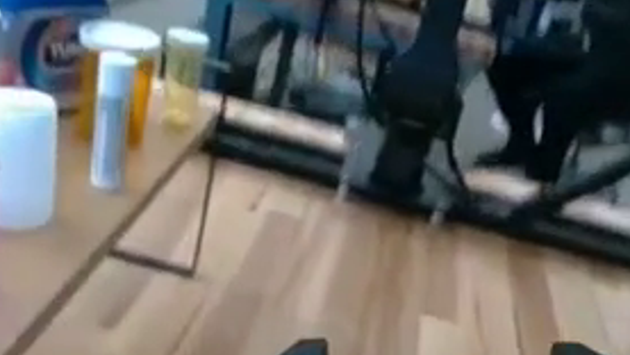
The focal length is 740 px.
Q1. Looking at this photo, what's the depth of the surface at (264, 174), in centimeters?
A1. 82.1 cm

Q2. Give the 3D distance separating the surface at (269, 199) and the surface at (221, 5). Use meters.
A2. 1.208 m

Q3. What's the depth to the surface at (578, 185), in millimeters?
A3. 781 mm

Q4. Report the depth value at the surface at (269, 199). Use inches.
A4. 30.4 in

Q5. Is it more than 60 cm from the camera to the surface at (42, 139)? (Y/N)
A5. N

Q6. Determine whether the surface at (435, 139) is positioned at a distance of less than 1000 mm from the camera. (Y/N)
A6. Y

